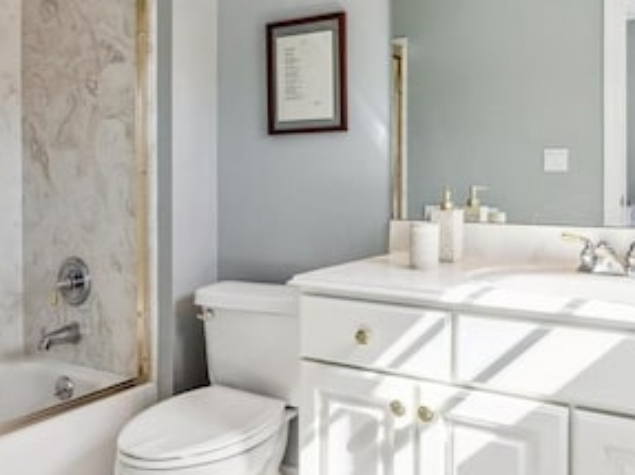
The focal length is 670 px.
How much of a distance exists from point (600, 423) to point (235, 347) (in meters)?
1.21

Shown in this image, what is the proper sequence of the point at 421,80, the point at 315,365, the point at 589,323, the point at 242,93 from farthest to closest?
the point at 242,93 → the point at 421,80 → the point at 315,365 → the point at 589,323

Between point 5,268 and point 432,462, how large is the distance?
182 centimetres

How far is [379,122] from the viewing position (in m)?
2.12

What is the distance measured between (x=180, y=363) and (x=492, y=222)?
3.86ft

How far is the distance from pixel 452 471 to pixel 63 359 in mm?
1555

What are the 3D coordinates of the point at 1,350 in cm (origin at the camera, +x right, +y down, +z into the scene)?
(-114, 40, 247)

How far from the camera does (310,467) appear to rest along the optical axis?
1.70 metres

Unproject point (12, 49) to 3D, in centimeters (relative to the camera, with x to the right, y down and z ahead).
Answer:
(-119, -73, 256)

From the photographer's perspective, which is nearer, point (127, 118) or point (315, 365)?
point (315, 365)

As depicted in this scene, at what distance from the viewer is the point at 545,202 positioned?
188 cm

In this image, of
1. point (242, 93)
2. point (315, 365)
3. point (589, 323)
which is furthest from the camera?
point (242, 93)

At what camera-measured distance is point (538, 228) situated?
1.89 m

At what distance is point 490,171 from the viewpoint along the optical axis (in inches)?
76.9

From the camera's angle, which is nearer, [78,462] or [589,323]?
[589,323]

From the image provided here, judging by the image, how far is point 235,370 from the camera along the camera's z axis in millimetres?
2235

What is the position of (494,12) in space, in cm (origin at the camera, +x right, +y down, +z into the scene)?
(51, -66, 191)

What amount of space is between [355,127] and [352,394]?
0.92 metres

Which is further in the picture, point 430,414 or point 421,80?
point 421,80

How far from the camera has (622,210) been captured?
1768mm

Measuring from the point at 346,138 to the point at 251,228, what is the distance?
0.50 m

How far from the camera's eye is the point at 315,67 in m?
2.21

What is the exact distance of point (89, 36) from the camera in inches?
95.5
